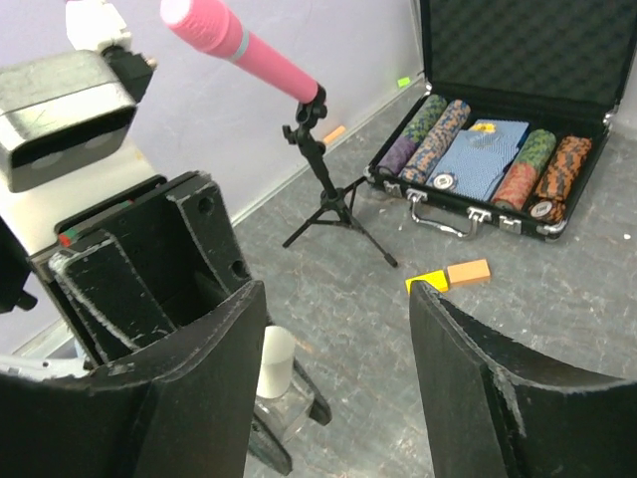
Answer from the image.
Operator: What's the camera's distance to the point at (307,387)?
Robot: 7.3in.
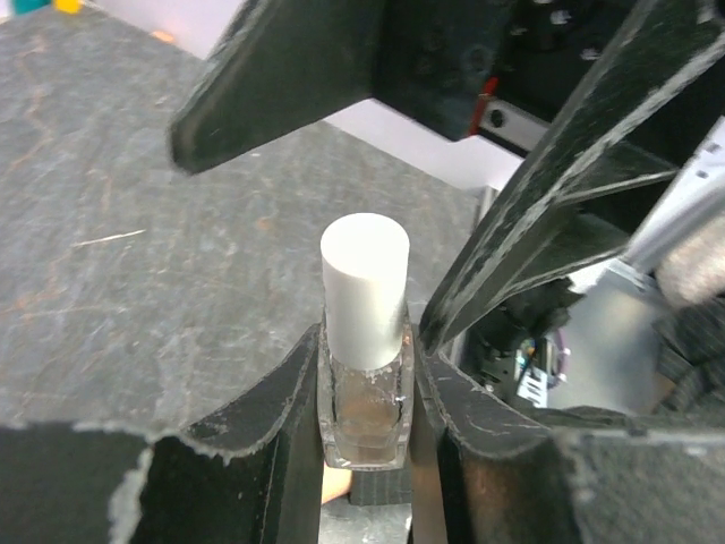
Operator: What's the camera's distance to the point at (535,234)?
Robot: 4.0in.
